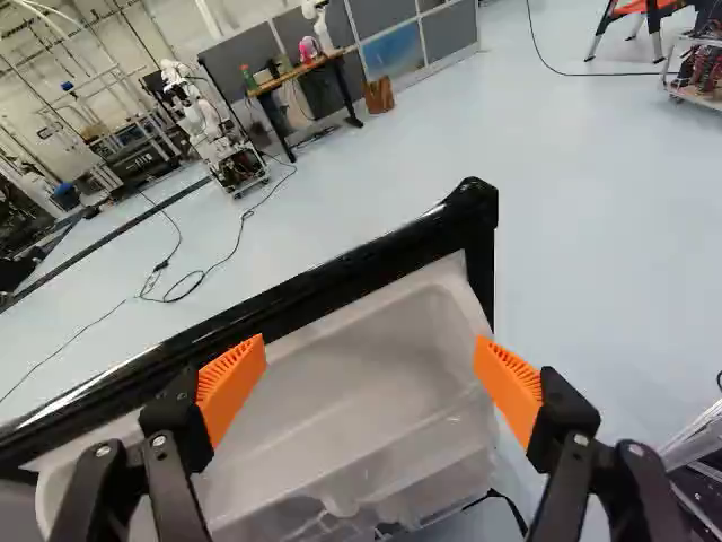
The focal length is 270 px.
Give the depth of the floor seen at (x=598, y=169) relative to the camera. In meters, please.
1.417m from the camera.
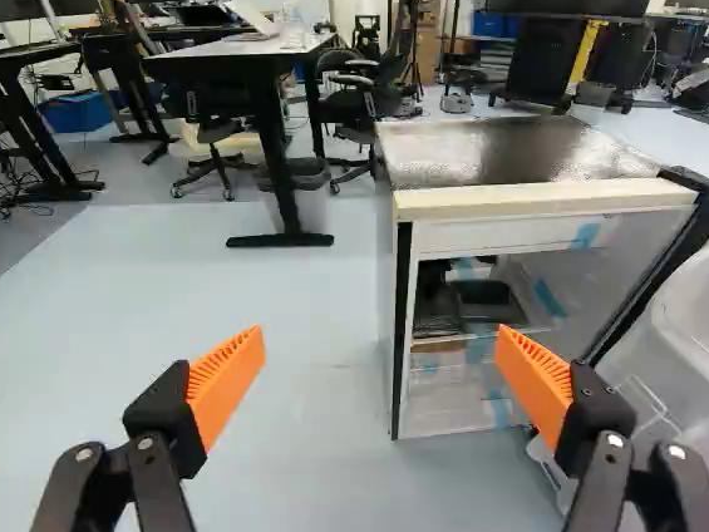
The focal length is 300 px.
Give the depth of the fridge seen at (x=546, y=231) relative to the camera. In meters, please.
0.490m from the camera.
